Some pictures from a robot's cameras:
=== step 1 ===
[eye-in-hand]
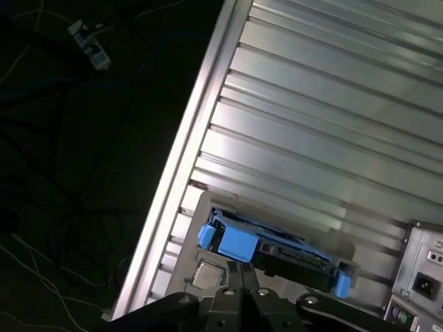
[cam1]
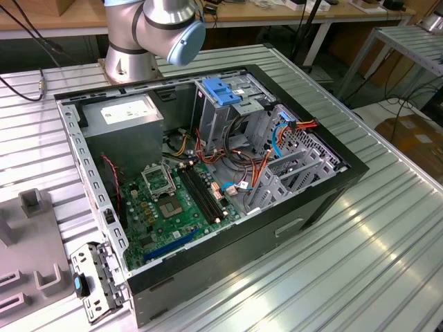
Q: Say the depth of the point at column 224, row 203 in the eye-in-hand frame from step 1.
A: approximately 35.1 cm
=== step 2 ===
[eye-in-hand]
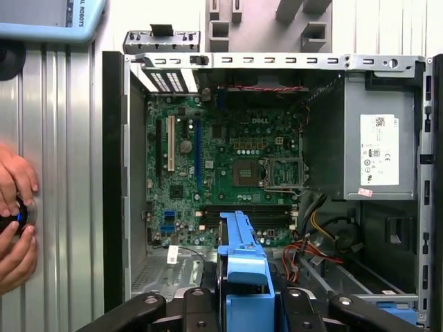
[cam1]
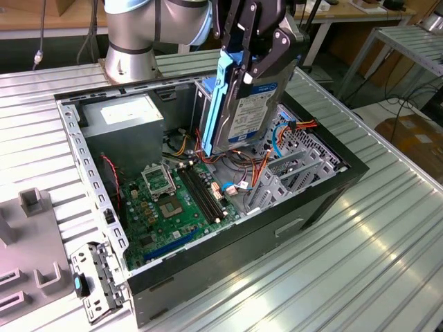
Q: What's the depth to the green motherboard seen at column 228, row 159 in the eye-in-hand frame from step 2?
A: approximately 44.0 cm
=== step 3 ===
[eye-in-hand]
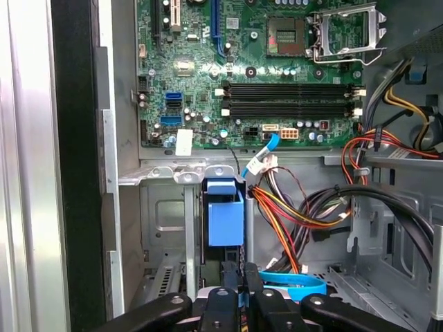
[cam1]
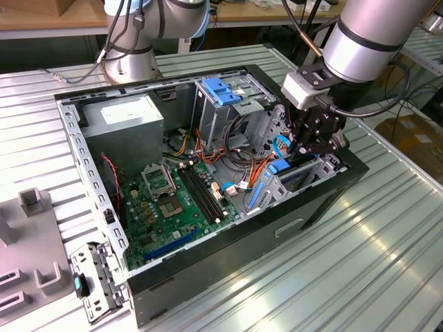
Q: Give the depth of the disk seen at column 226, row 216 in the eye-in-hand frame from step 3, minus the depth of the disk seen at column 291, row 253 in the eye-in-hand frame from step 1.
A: -4.8 cm
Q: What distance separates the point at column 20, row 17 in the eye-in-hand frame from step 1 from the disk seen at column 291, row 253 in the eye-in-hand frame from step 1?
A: approximately 152.2 cm
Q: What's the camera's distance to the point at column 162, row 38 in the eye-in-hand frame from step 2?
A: approximately 32.1 cm
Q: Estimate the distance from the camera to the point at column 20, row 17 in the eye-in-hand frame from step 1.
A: approximately 117.6 cm
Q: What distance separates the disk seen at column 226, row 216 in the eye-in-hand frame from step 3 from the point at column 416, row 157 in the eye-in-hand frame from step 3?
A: approximately 24.1 cm
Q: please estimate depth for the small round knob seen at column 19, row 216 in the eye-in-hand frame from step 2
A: approximately 42.8 cm
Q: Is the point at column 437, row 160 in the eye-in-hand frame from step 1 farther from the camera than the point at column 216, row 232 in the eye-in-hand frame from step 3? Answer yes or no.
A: yes
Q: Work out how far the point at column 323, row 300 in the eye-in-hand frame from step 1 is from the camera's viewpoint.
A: approximately 10.6 cm
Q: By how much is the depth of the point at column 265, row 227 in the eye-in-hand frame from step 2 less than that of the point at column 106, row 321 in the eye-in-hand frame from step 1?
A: 72.0 cm
